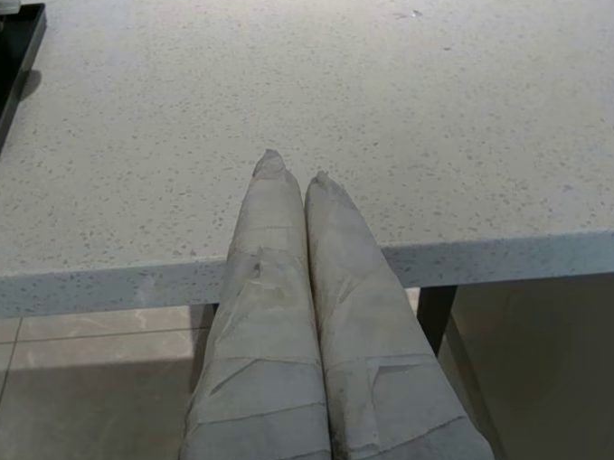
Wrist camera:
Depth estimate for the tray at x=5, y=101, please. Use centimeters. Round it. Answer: Its depth is about 41 cm.
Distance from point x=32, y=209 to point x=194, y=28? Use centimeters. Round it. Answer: The distance is about 25 cm.
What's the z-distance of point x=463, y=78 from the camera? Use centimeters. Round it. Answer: Depth: 46 cm.
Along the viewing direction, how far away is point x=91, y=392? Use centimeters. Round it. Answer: 123 cm, roughly.
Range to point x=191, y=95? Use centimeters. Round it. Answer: It's roughly 44 cm from the lens.
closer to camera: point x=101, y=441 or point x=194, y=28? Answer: Point x=194, y=28 is the nearer one.
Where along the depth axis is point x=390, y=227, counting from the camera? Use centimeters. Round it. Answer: Maybe 34 cm.
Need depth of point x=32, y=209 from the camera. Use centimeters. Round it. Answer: The depth is 35 cm.
